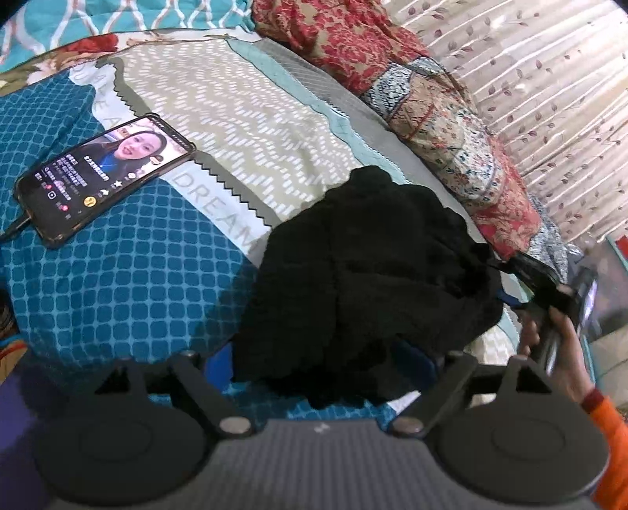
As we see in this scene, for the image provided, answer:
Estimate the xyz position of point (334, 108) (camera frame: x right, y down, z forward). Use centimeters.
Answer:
(2.5, -30.6, 49.6)

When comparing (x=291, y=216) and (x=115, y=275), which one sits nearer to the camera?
(x=115, y=275)

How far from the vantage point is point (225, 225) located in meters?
0.221

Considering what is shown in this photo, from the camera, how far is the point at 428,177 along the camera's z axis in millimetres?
634

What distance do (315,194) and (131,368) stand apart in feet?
0.864

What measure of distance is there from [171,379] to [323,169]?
0.306 m

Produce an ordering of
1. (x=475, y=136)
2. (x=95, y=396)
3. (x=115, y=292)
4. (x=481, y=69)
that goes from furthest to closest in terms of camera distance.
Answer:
(x=481, y=69) > (x=475, y=136) > (x=115, y=292) > (x=95, y=396)

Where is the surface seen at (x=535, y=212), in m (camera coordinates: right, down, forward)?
(0.663, -0.176, 0.718)

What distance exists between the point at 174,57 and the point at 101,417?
436 millimetres

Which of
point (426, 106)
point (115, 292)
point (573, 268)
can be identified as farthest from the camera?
point (573, 268)

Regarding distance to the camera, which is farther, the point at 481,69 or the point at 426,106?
the point at 481,69

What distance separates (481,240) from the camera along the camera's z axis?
70.8 cm

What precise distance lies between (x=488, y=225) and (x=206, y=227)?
2.473 feet

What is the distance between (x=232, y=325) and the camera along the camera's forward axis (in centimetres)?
18.5

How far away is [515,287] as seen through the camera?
0.754 m

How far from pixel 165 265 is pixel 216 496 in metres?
0.166

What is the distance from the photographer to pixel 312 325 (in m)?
0.151

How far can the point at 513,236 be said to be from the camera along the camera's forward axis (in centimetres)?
71.0

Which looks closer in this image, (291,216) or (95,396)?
(95,396)

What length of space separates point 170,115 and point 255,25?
0.469m

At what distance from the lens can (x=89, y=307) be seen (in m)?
0.133

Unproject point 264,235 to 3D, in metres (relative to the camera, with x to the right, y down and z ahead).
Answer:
(-0.047, -0.029, 0.241)

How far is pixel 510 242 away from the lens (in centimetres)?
72.0
